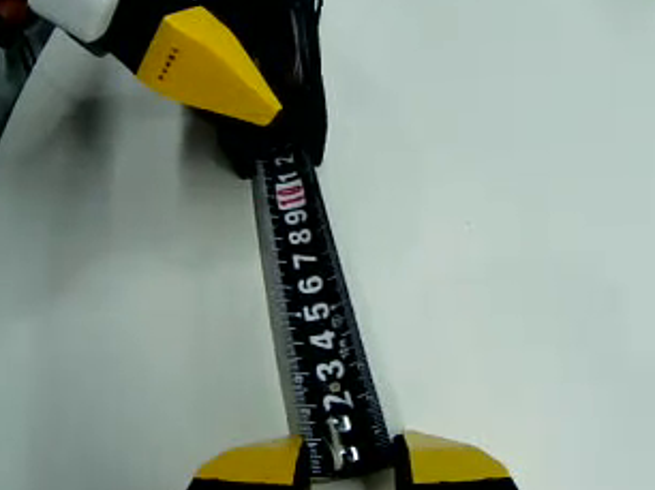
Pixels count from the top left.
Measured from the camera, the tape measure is 11.8 cm away.
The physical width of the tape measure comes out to 2.4 cm.
